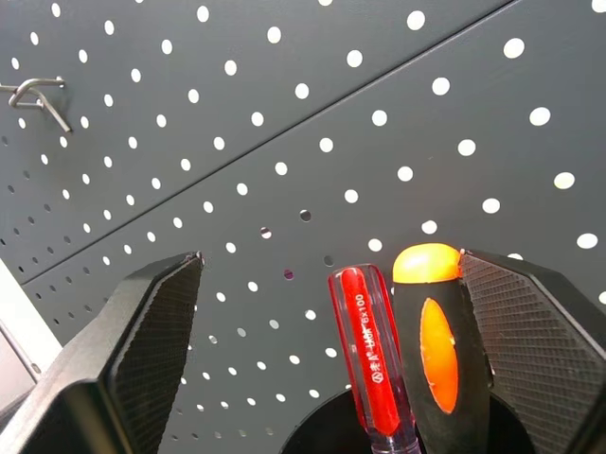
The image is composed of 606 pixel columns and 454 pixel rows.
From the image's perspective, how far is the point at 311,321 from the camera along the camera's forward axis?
0.198 m

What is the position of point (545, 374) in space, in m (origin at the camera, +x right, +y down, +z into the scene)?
(0.046, 0.027, 0.069)

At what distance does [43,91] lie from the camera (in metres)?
0.213

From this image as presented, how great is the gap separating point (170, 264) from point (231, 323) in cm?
14.4

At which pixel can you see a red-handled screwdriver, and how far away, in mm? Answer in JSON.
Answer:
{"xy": [369, 350], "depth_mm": 136}

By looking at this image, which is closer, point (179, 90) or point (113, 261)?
point (179, 90)

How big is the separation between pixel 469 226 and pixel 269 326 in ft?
0.391

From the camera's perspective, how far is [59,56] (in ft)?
0.656

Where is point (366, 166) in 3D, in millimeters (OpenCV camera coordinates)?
(28, -27, 159)

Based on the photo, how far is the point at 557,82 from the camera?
0.407ft

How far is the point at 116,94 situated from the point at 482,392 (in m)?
0.211

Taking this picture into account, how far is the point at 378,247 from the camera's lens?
170 millimetres

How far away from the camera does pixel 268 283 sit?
0.661 ft

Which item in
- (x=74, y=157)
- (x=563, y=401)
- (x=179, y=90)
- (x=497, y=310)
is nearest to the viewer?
(x=563, y=401)

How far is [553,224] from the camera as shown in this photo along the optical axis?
0.139 m

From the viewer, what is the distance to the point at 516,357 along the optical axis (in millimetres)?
77

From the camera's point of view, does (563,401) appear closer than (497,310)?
Yes

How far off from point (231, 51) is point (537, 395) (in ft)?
0.537

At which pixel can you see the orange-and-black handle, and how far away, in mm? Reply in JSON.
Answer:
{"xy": [437, 340], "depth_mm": 109}
